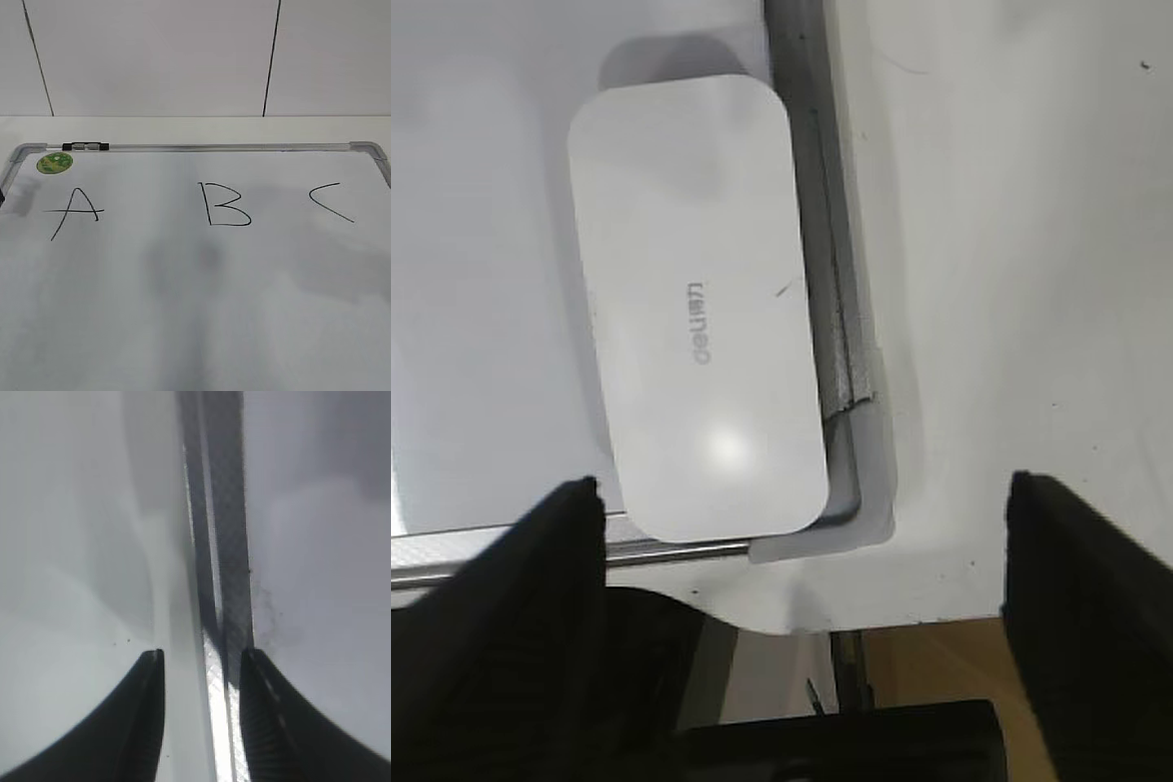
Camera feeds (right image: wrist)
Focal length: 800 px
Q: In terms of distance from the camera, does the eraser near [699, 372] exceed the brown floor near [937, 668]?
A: no
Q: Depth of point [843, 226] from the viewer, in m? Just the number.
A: 0.249
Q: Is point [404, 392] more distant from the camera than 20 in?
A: no
